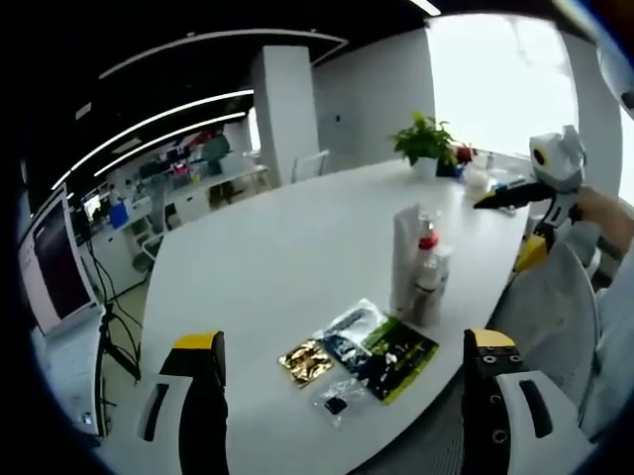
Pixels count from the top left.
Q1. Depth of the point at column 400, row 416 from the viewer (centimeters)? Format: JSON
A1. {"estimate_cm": 18}

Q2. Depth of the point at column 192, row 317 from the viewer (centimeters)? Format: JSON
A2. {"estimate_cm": 35}

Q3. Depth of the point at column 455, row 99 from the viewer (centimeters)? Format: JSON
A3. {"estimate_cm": 162}

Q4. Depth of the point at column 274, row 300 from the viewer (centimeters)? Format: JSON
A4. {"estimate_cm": 39}

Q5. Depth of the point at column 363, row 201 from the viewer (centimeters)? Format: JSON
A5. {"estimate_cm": 80}

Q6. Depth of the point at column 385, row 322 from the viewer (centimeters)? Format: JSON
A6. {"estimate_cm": 31}

